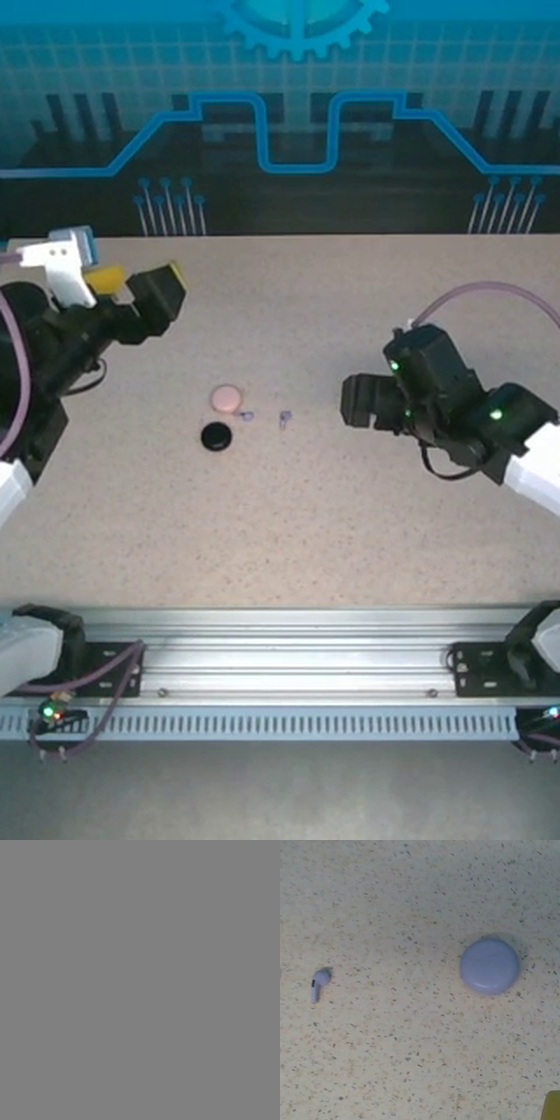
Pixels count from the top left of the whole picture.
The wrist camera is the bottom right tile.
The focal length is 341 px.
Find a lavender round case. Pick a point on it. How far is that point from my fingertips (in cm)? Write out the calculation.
Where the fingertips would meet: pixel (391, 1109), depth ≈ 9.3 cm
Lavender round case: pixel (489, 965), depth ≈ 28.1 cm
Forward = object depth - fingertip depth = 28.1 - 9.3 = 18.8 cm
Right of the fingertips ≈ 8.4 cm
Down from the fingertips ≈ -4.9 cm
Total distance = √(forward² + right² + down²) = √(18.8² + 8.4² + (-4.9)²) = 21.2 cm
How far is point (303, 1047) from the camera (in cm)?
32.8
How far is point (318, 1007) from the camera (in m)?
0.335
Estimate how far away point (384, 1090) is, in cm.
29.8
